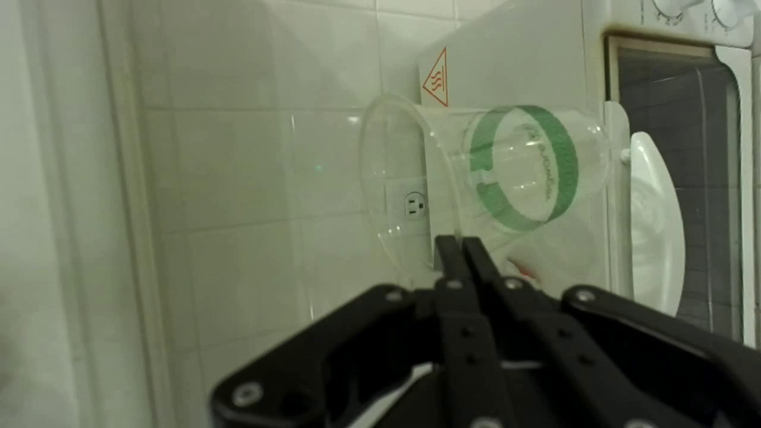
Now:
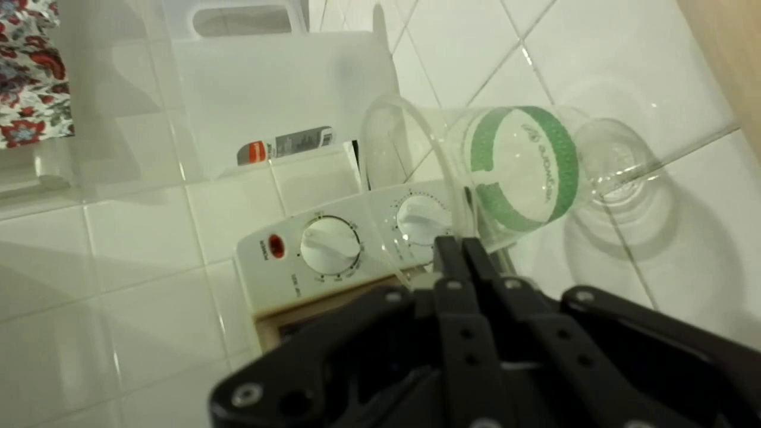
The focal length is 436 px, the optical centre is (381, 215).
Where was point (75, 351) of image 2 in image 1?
[255, 54]
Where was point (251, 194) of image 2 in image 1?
out of view
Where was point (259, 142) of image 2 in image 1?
out of view
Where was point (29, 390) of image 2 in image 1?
[212, 77]
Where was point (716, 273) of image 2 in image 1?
out of view
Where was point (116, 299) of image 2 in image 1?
[297, 17]
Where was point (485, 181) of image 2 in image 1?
moved
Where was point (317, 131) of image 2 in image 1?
out of view
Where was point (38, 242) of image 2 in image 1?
out of view
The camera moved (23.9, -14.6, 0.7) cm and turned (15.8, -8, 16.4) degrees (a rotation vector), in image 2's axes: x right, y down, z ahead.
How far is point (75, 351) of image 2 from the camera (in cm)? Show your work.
Same point in image 1: (255, 54)
Lens distortion: small
Without the rotation = (255, 54) rotated by (-15.8, 8, -16.4) degrees = (302, 212)
Shift in x = 302 - 75 = 227 px
Pixels from centre = 302 - 381 = -79 px
Depth = (focal length · move right - pixels from centre · move ahead) / shift = (436 · 23.9 - (-79) · 0.7) / 227 = (10420.4 - (-55.3)) / 227 = 10475.7 / 227 = 46.1 cm
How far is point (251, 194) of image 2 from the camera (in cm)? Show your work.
Same point in image 1: out of view, so can't triangulate
Estimated depth ≈ 57.6 cm
